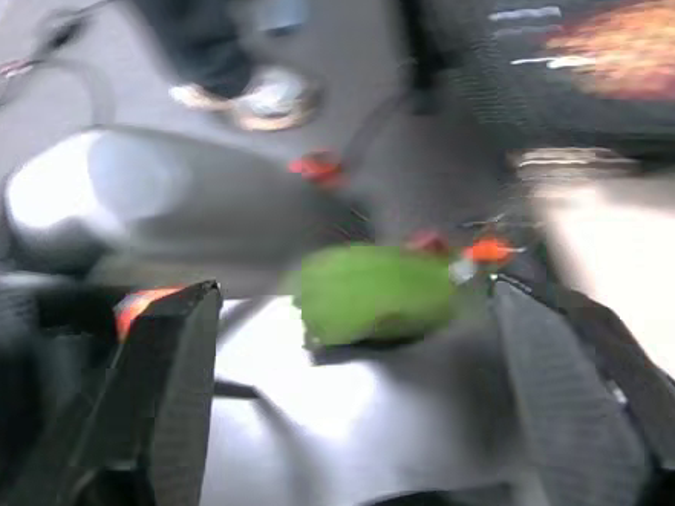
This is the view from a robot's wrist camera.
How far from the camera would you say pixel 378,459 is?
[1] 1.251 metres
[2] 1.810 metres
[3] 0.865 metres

[3] 0.865 metres

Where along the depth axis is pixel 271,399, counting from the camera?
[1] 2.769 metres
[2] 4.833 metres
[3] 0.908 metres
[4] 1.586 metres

[3] 0.908 metres

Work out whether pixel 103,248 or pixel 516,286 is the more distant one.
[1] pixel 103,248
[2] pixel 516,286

[1] pixel 103,248

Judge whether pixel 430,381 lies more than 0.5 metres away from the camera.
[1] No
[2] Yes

[2] Yes

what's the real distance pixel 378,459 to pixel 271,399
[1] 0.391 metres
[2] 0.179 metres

[2] 0.179 metres

